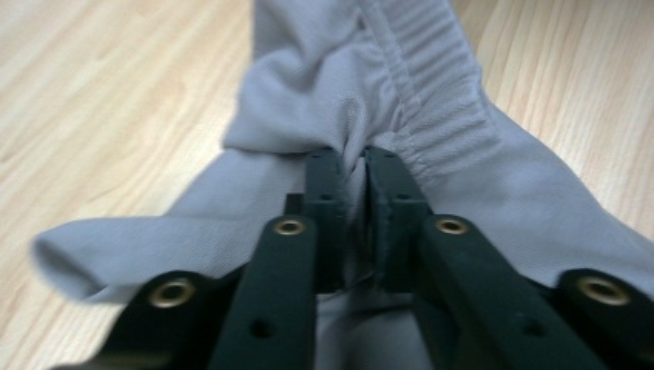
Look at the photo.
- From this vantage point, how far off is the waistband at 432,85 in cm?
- 13.8 centimetres.
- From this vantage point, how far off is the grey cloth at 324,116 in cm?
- 12.3 centimetres.
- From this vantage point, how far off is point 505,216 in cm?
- 12.0 centimetres.
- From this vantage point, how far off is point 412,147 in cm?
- 13.3 centimetres.
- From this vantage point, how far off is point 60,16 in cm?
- 21.8 centimetres.
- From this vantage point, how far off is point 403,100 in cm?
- 13.7 centimetres.
